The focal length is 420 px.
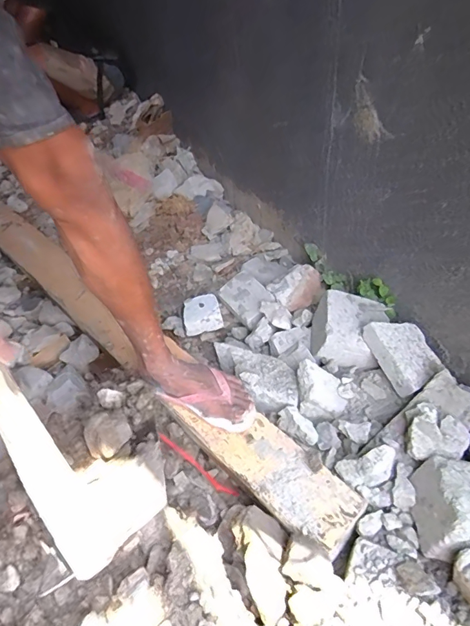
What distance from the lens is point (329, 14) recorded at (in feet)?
2.520

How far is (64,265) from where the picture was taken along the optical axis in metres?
1.144

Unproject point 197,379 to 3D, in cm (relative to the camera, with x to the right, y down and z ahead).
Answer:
(-7.0, 12.6, 79.9)

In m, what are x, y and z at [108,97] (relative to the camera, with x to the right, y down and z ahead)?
(-0.552, -0.945, 1.846)

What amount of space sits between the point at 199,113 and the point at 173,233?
415 mm

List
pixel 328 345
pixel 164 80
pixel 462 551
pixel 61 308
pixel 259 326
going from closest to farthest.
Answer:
pixel 462 551, pixel 328 345, pixel 259 326, pixel 61 308, pixel 164 80

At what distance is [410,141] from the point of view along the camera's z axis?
27.82 inches

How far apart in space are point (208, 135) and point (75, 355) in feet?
2.776

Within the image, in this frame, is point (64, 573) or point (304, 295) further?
point (304, 295)

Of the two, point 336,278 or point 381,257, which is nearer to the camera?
point 381,257

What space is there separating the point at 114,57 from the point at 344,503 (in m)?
1.898

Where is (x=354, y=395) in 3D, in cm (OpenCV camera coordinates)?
(24.1, 16.8, 85.5)

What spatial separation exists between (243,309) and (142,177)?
0.747m

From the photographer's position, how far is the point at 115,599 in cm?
59.5

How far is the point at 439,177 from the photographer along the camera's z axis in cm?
69.0

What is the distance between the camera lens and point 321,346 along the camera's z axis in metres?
0.891

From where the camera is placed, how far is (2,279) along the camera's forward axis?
1248 millimetres

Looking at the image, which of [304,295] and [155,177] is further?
[155,177]

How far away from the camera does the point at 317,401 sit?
31.79 inches

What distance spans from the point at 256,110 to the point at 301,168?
20.8cm

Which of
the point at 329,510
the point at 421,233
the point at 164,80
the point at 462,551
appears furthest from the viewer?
the point at 164,80

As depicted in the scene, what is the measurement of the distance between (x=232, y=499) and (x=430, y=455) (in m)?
0.347

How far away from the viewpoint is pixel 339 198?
95.6cm
